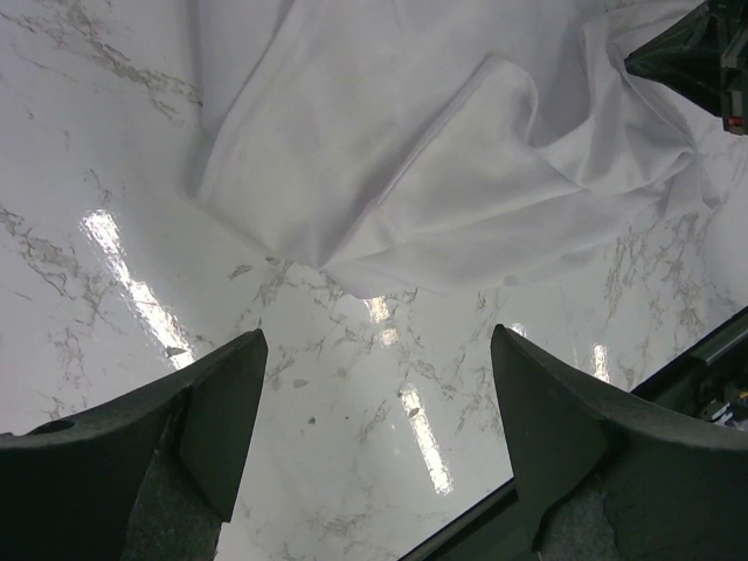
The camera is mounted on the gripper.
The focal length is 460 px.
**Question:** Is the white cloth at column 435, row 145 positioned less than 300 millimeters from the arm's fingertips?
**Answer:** Yes

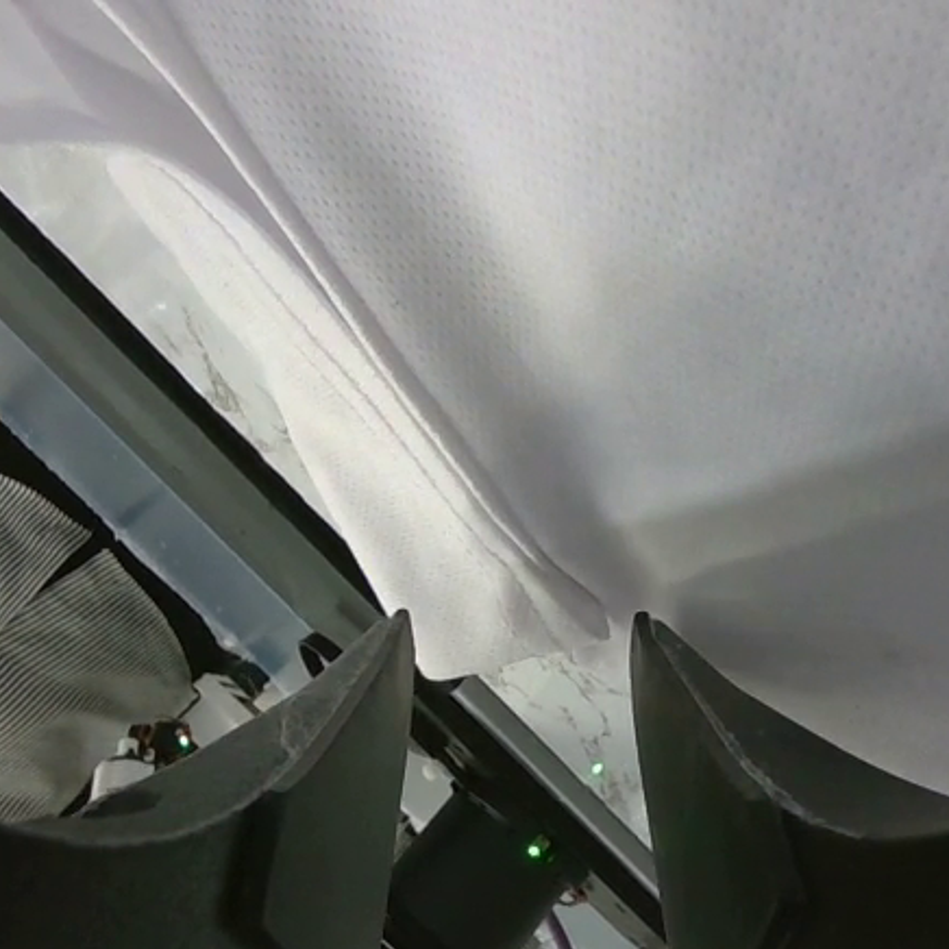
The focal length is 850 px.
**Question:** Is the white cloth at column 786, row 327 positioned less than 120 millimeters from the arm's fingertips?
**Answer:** Yes

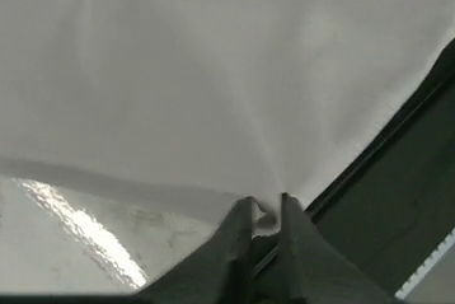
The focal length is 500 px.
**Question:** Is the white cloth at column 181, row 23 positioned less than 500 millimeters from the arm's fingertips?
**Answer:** Yes

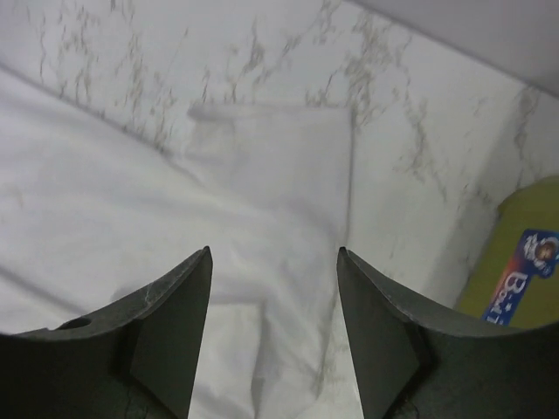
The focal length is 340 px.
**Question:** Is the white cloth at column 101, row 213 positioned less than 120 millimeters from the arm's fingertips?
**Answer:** No

